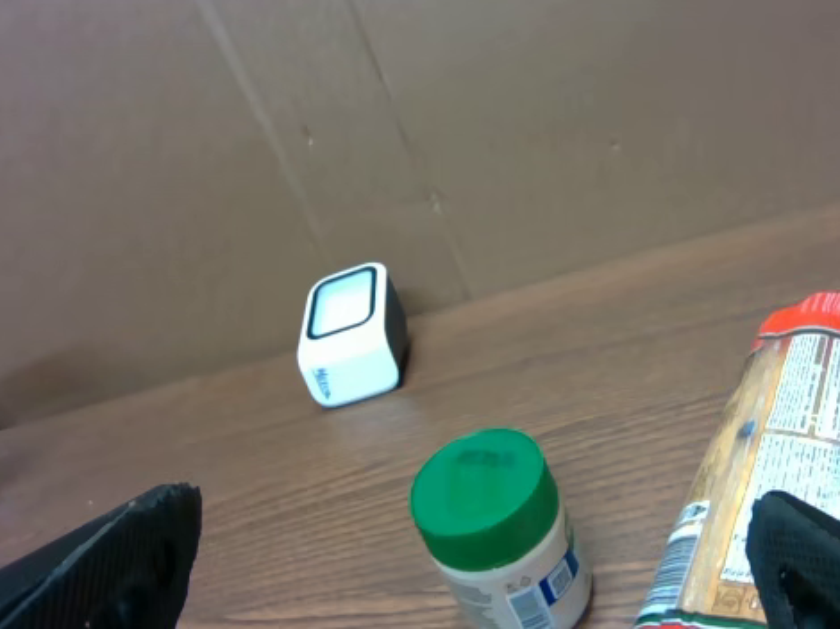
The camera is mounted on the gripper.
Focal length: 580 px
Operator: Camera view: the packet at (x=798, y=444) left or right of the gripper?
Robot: Right
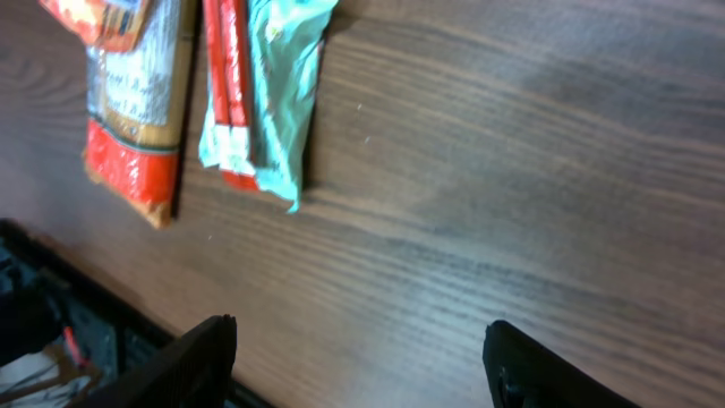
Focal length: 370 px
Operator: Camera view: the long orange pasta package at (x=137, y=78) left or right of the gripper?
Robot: Left
